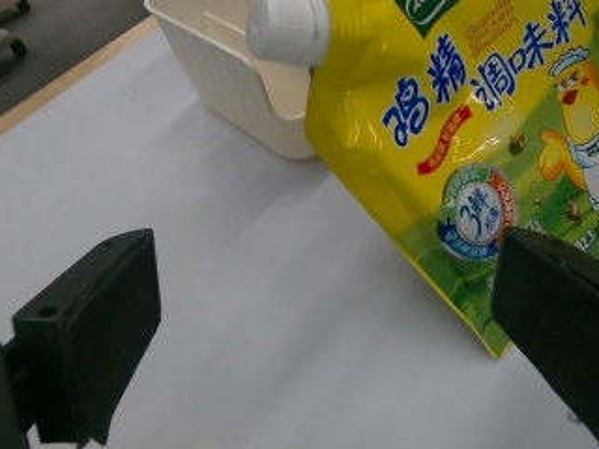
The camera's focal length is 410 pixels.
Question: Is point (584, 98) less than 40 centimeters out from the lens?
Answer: Yes

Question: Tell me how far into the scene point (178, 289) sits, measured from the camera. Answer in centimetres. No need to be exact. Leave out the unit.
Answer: 25

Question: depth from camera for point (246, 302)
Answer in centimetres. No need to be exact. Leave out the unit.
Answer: 24

